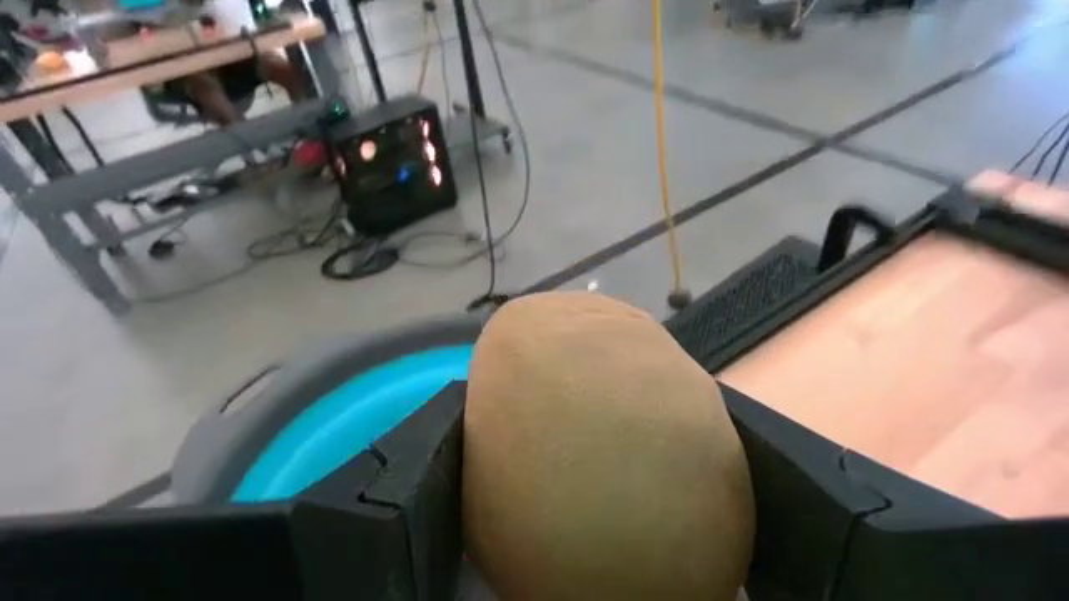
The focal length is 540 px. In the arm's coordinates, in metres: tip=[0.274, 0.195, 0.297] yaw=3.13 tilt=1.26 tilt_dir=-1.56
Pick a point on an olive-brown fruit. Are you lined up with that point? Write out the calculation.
Olive-brown fruit: pixel (602, 443)
Spot straight below the gripper: (588, 399)
Gap right in the picture: about 0.000 m
Gap up in the picture: about -0.027 m
Picture right, in the arm's axes = (cos(yaw), sin(yaw)) = (cos(3.13), sin(3.13)) = (-1.000, 0.012)
Picture up, in the arm's axes = (-sin(yaw), cos(yaw)) = (-0.012, -1.000)
Move = gap right * picture right + gap up * picture up = 0.000 * (-1.000, 0.012) + (-0.027) * (-0.012, -1.000) = (0.000, 0.027) m
New position = tip + move = (0.274, 0.195) + (0.000, 0.027) = (0.274, 0.222) m
Distance to move = sqrt(0.000^2 + 0.027^2) = 0.027 m
Lined up (within 0.02 m)? 0.027 >= 0.02, so no
